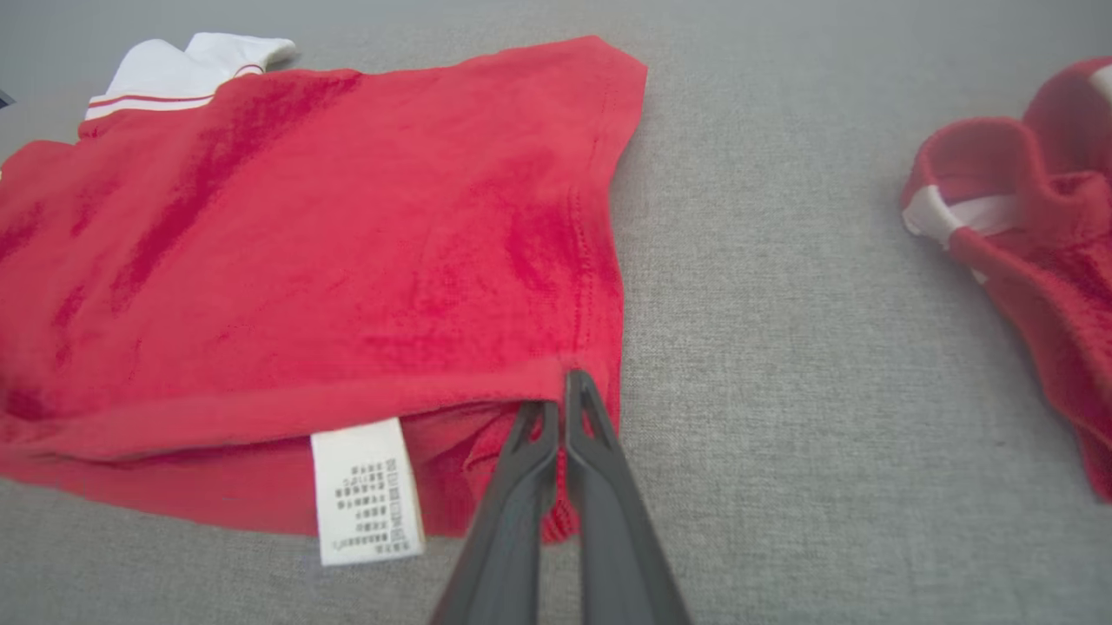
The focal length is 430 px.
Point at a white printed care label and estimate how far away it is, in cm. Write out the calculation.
Pixel: (367, 490)
Edge pixels: (316, 501), (414, 485)
Size in the image = sqrt((414 - 316)^2 + (501 - 485)^2) = 99 px
Real size: about 2.4 cm
Depth = focal length * real size / size in the image = 430 * 2.4 / 99 = 10.4 cm
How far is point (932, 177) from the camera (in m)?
0.142
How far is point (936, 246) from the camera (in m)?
0.154
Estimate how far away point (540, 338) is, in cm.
15.2
